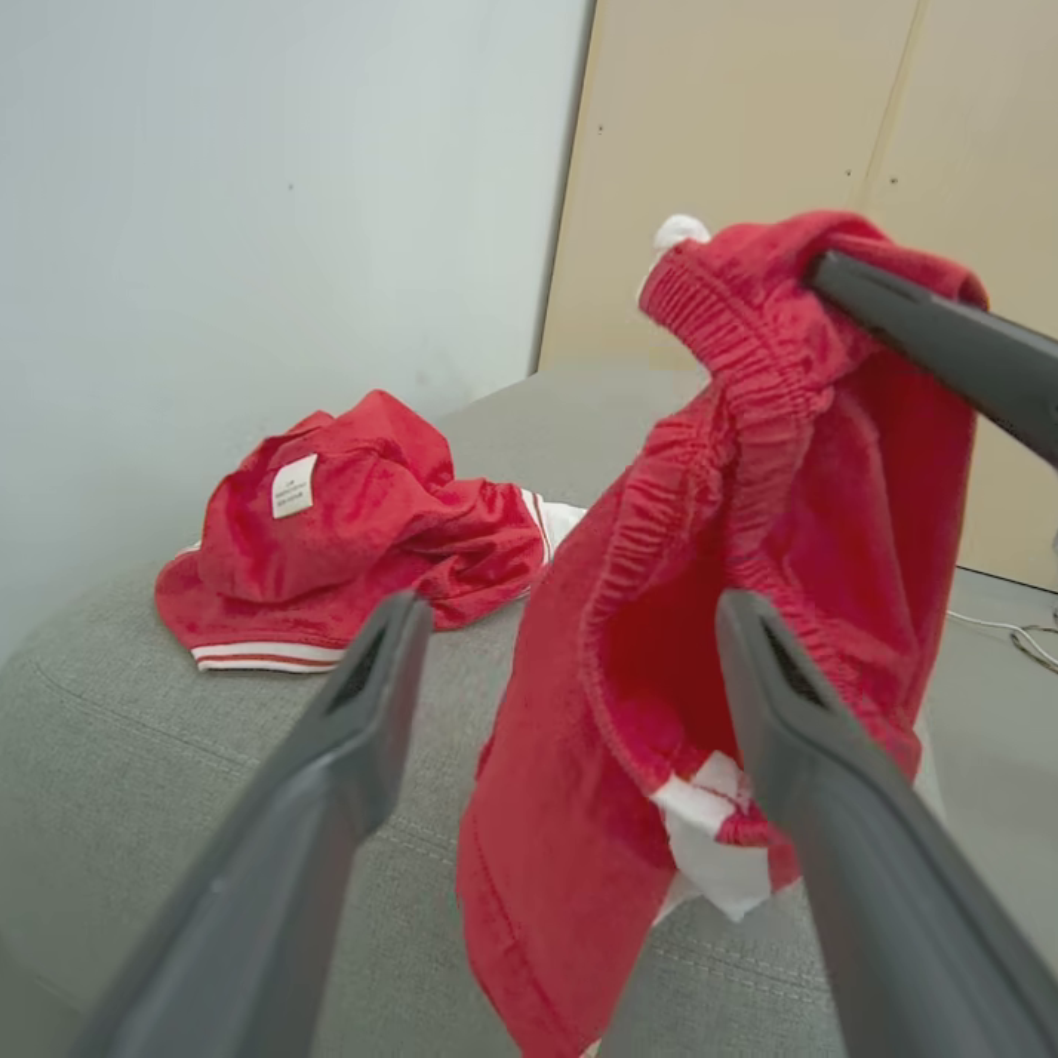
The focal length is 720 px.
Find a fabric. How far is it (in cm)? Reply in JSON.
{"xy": [347, 522], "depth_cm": 36.6}
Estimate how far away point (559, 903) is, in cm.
22.2
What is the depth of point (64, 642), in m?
0.396
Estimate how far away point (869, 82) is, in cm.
129.9
